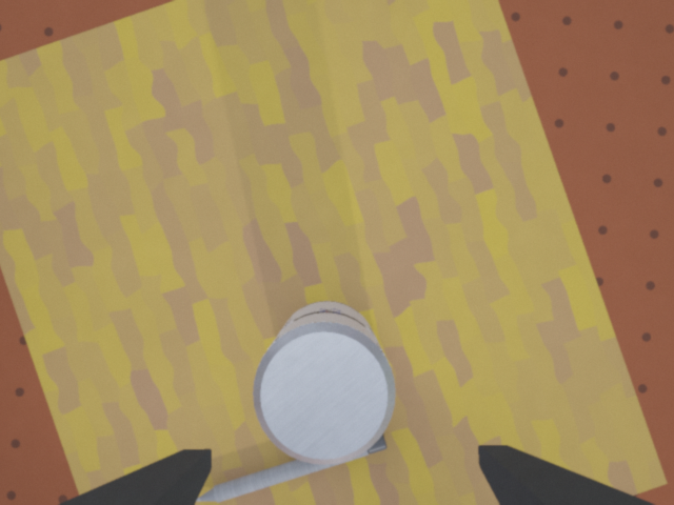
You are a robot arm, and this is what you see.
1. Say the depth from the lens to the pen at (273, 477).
~35.5 cm
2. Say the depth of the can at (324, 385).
~24.5 cm
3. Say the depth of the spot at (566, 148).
~36.9 cm
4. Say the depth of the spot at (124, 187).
~36.6 cm
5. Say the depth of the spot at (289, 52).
~36.8 cm
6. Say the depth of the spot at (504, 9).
~36.9 cm
